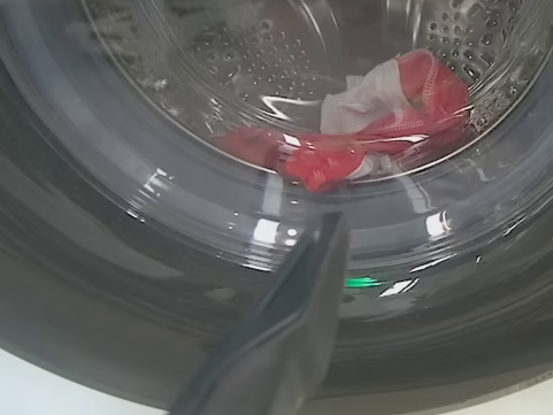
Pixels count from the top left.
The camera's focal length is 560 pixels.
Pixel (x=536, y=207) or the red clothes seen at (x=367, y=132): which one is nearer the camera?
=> Pixel (x=536, y=207).
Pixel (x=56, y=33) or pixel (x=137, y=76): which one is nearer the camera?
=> Pixel (x=56, y=33).
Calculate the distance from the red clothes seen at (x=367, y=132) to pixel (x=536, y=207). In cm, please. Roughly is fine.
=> Around 14 centimeters.
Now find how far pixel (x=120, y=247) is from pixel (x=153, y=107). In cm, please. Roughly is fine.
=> Around 10 centimeters.
